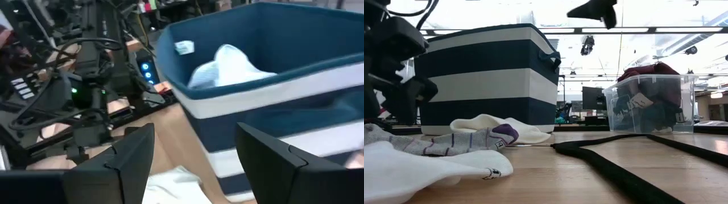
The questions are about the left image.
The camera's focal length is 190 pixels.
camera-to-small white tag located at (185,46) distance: 19.3 inches
